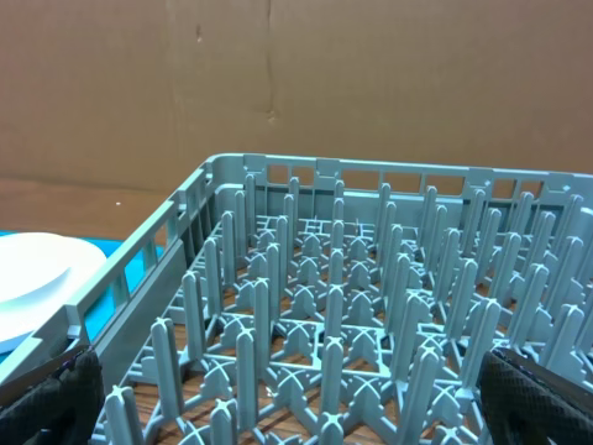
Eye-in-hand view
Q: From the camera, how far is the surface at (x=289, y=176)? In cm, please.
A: 51.4 cm.
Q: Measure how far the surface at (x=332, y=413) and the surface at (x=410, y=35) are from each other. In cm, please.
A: 45.7 cm.
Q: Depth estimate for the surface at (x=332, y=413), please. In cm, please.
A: 25.2 cm.
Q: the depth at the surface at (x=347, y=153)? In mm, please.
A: 584 mm.
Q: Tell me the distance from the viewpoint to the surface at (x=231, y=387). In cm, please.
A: 29.4 cm.
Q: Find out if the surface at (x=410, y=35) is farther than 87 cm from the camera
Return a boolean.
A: False
